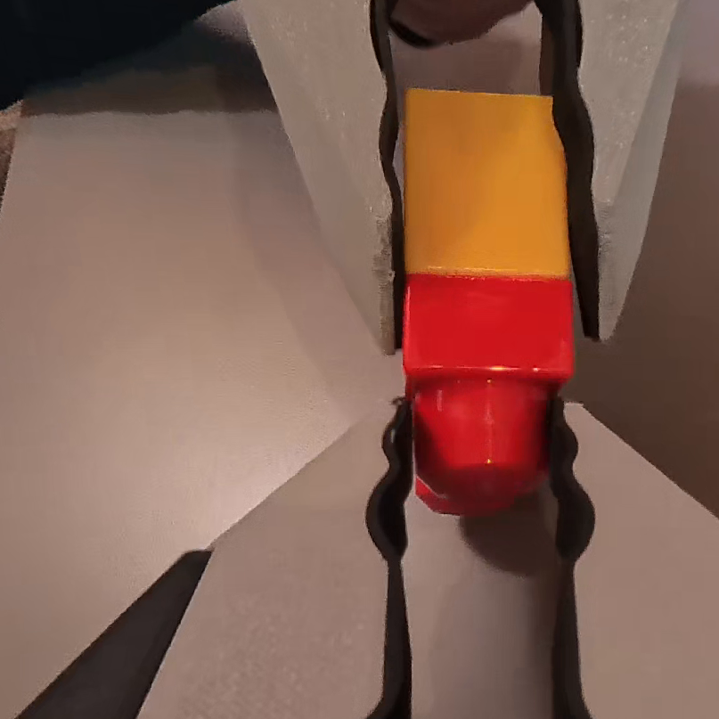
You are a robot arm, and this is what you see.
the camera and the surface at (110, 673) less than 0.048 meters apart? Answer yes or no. no
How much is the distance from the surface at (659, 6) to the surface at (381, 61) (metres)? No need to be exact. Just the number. 0.05
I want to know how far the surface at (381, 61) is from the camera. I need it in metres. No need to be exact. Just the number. 0.14
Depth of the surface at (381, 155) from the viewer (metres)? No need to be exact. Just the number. 0.13
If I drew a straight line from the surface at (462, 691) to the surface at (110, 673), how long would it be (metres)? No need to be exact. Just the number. 0.11
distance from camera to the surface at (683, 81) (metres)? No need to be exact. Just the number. 0.24
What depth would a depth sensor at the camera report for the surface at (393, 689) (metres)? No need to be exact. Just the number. 0.07
